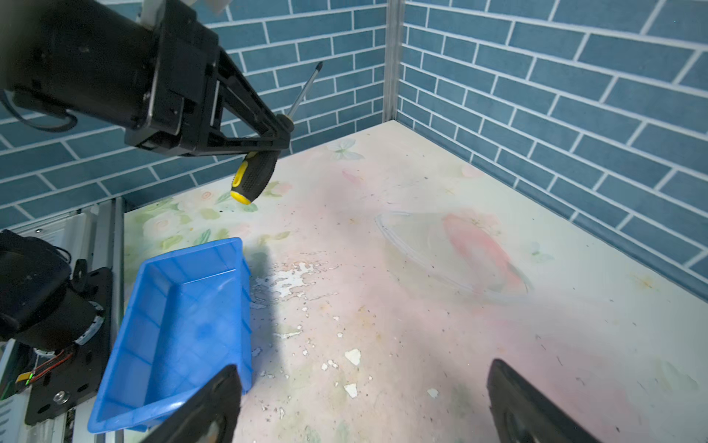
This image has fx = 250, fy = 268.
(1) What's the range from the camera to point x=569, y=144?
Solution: The distance from the camera to point x=569, y=144 is 45.0 cm.
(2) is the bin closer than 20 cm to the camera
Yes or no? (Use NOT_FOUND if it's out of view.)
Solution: No.
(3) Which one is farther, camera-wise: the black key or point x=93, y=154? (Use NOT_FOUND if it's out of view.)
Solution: NOT_FOUND
